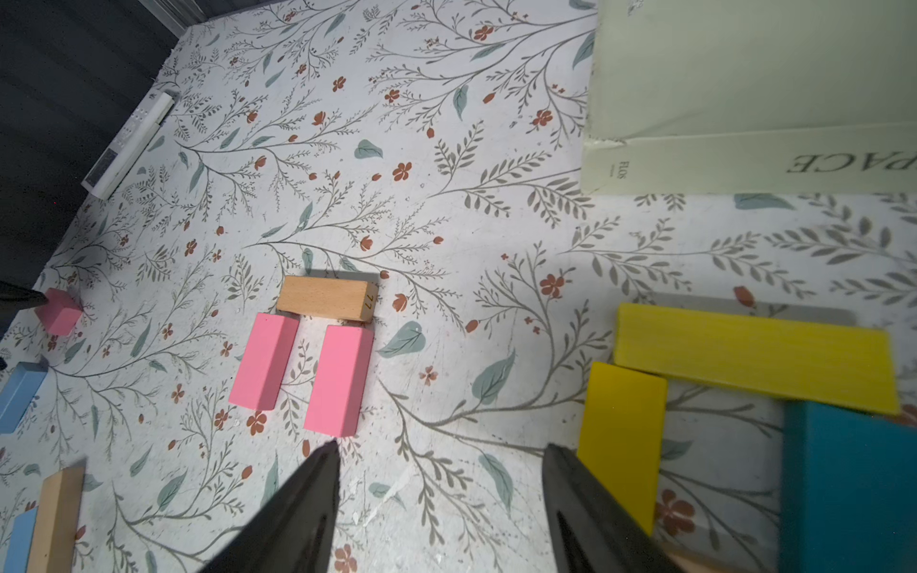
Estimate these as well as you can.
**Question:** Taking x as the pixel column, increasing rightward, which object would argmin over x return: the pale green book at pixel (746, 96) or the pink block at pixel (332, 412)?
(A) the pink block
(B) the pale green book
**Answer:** A

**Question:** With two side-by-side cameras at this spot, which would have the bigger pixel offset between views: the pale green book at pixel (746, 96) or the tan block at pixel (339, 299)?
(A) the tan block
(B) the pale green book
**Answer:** B

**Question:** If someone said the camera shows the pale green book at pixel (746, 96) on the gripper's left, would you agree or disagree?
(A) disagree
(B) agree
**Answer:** A

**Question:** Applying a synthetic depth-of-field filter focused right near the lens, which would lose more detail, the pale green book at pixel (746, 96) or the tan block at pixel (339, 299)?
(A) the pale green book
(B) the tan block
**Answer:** B

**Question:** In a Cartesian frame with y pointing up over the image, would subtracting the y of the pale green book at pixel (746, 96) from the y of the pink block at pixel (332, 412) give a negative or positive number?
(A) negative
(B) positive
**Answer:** A

